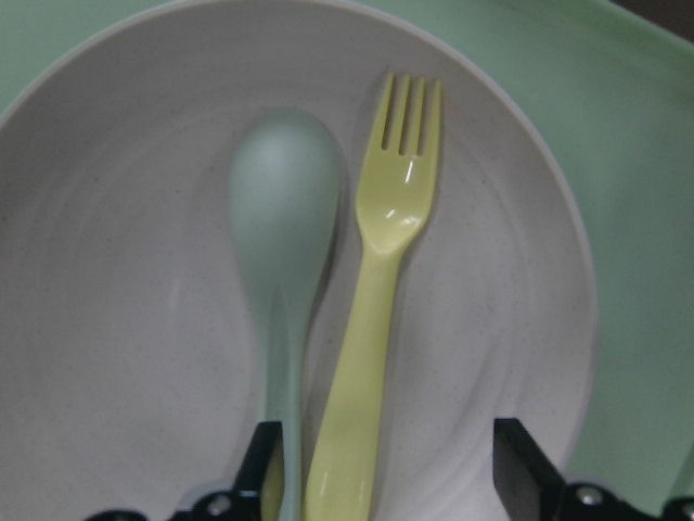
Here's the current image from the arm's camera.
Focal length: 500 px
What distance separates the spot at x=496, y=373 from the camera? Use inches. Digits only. 6.9
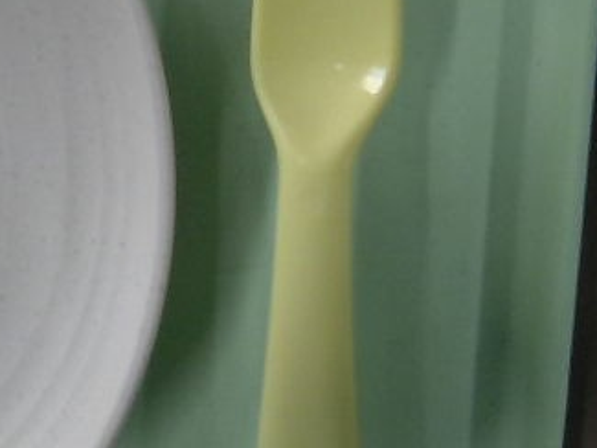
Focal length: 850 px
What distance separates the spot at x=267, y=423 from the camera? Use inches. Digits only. 5.9
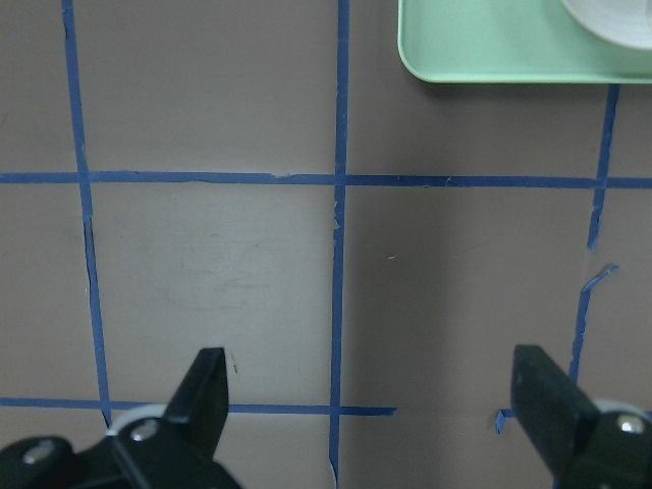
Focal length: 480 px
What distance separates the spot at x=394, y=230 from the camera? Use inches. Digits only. 17.6
